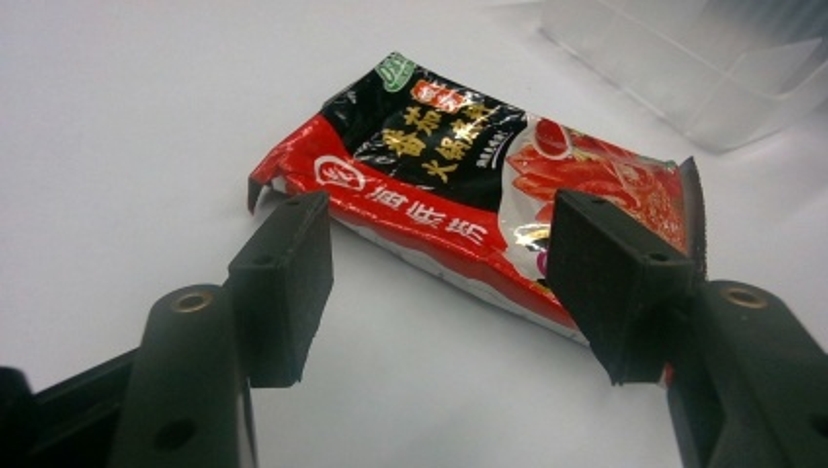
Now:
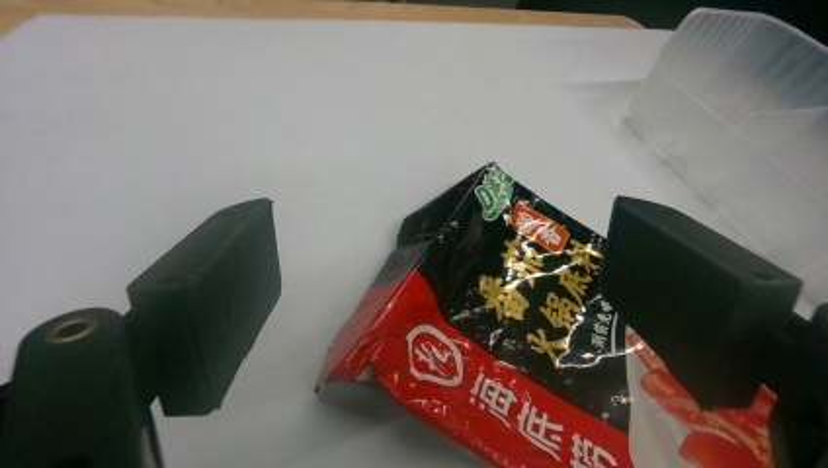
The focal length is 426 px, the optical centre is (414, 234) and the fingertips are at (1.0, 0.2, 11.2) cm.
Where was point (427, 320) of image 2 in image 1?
[334, 153]
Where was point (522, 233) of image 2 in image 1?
[423, 101]
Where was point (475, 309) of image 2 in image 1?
[378, 150]
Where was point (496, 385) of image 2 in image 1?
[392, 193]
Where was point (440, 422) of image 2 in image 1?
[341, 205]
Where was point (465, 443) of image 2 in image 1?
[361, 217]
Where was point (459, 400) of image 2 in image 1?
[359, 198]
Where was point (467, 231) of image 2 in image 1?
[370, 97]
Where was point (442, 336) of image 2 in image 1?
[348, 166]
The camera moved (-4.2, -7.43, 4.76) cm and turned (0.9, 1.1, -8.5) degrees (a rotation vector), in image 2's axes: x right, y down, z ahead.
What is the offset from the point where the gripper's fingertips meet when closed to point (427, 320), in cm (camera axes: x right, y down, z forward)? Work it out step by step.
In image 1: (334, 153)
Lens distortion: small
Without the rotation = (334, 153) rotated by (-0.9, -1.1, 8.5) degrees = (338, 148)
Disparity in y = 148 - 320 = -172 px
Pixels from centre = 148 - 234 = -86 px
Depth = (focal length * move down - pixels from centre * move ahead) / disparity = (426 * (-7.43) - (-86) * 4.76) / (-172) = (-3165.18 - (-409.36)) / (-172) = -2755.82 / (-172) = 16.0 cm
Right of the camera = (x - centre x) * depth / focal length = (427 - 414) * 16.0 / 426 = 0.5 cm
Down from the camera = (y - centre y) * depth / focal length = (320 - 234) * 16.0 / 426 = 3.2 cm
From the fingertips = (right, down, depth) - fingertips = (0.5, 3.2, 16.0) - (1.0, 0.2, 11.2) = (-0.5, 3.0, 4.8) cm
Would the fingertips close on that exact spot? no
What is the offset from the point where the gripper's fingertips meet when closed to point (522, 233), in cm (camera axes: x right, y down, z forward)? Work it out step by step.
In image 1: (423, 101)
Lens distortion: small
Without the rotation = (423, 101) rotated by (-0.9, -1.1, 8.5) degrees = (434, 111)
Disparity in y = 111 - 233 = -122 px
Pixels from centre = 111 - 234 = -123 px
Depth = (focal length * move down - pixels from centre * move ahead) / disparity = (426 * (-7.43) - (-123) * 4.76) / (-122) = (-3165.18 - (-585.48)) / (-122) = -2579.7 / (-122) = 21.1 cm
Right of the camera = (x - centre x) * depth / focal length = (522 - 414) * 21.1 / 426 = 5.3 cm
Down from the camera = (y - centre y) * depth / focal length = (233 - 234) * 21.1 / 426 = 0.0 cm
From the fingertips = (right, down, depth) - fingertips = (5.3, 0.0, 21.1) - (1.0, 0.2, 11.2) = (4.3, -0.2, 9.9) cm
Would the fingertips close on that exact spot? no
